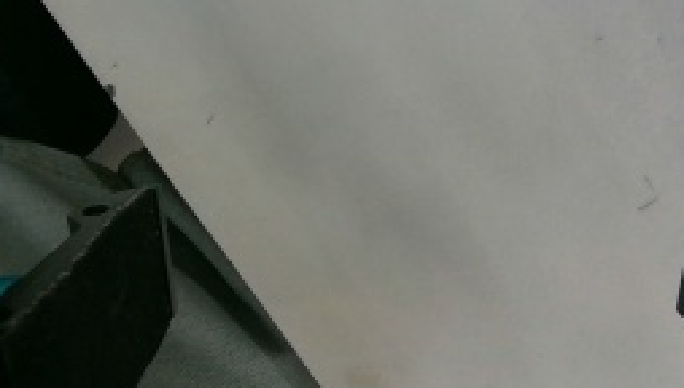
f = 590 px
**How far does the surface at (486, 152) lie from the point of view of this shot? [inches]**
Maybe 5.3 in.

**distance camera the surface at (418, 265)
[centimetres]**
Roughly 14.3 cm.

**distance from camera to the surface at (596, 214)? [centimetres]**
About 13.4 cm.

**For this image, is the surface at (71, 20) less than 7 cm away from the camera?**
no

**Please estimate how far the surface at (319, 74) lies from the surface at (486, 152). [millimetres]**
It comes to 42 mm.

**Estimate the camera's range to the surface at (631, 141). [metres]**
Around 0.129 m.

